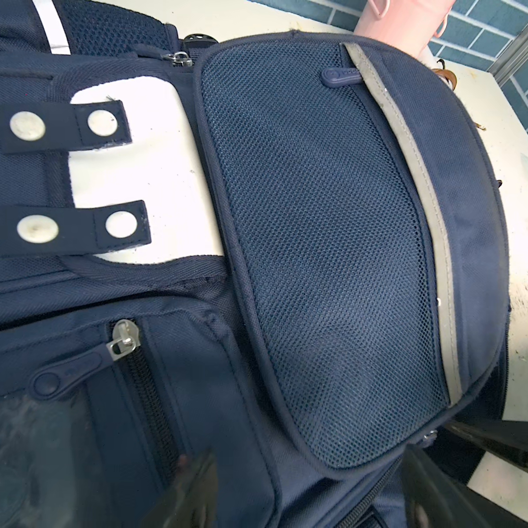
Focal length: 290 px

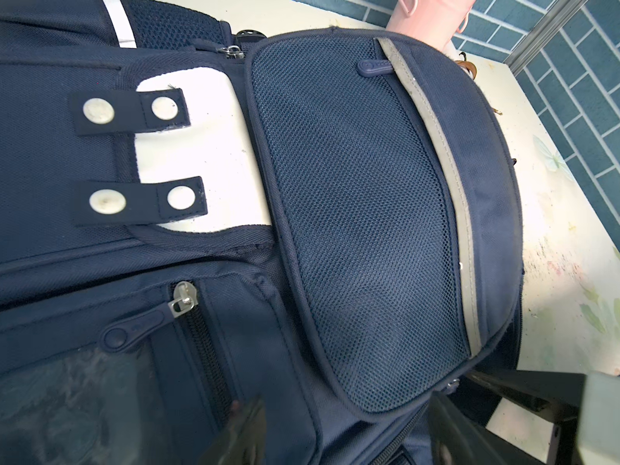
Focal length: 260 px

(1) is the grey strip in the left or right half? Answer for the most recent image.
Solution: right
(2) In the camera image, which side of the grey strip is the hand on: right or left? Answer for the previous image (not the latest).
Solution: left
